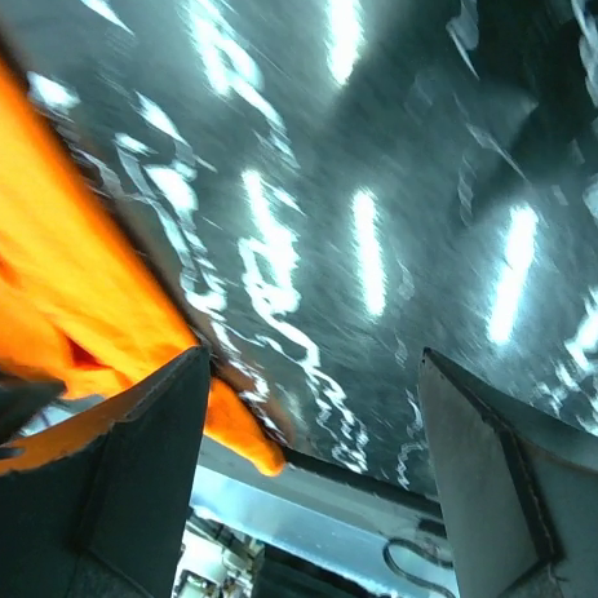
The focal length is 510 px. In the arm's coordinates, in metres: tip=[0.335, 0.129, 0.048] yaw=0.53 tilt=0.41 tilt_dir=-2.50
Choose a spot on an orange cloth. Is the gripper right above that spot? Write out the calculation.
Orange cloth: at (8, 243)
Spot straight below the gripper: (359, 260)
Error right in the image ≈ -0.172 m
Error up in the image ≈ -0.046 m (measured in the arm's xy plane; from this camera angle, the point appears above the landing spot)
Image right, in the arm's axes = (cos(yaw), sin(yaw)) = (cos(0.53), sin(0.53)) = (0.863, 0.506)
Image up, in the arm's axes = (-sin(yaw), cos(yaw)) = (-0.506, 0.863)
Move = error right * image right + error up * image up = -0.172 * (0.863, 0.506) + (-0.046) * (-0.506, 0.863) = (-0.125, -0.127) m
Target = tip + move = (0.335, 0.129) + (-0.125, -0.127) = (0.210, 0.002) m
Distance to move = sqrt((-0.125)^2 + (-0.127)^2) = 0.178 m
Lined up (within 0.02 m)? 0.178 >= 0.02, so no
